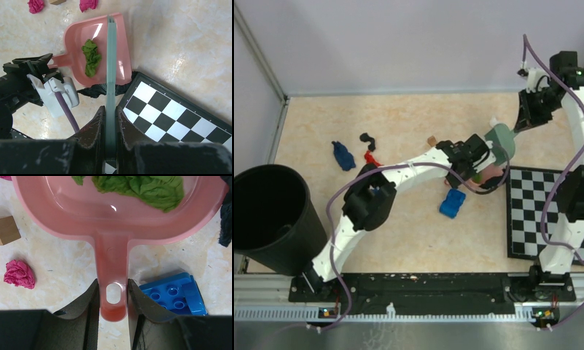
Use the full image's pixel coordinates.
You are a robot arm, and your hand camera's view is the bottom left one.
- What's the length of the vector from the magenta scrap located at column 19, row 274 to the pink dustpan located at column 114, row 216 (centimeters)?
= 13.1
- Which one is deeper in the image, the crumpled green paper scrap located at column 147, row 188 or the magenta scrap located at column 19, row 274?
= magenta scrap
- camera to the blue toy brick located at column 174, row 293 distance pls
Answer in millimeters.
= 134
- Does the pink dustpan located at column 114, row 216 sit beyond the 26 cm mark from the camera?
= No
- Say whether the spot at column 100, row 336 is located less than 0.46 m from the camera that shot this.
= Yes
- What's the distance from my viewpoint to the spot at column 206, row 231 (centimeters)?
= 12.8
